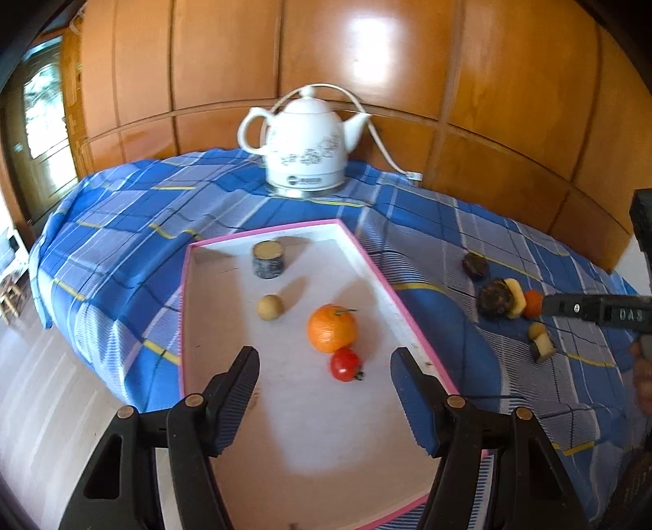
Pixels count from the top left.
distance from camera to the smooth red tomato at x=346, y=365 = 17.7 centimetres
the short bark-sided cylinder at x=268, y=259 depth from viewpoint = 25.2 centimetres
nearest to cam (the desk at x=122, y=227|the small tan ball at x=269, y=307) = the small tan ball
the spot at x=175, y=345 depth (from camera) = 20.0 centimetres
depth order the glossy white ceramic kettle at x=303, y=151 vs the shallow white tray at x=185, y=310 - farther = the glossy white ceramic kettle
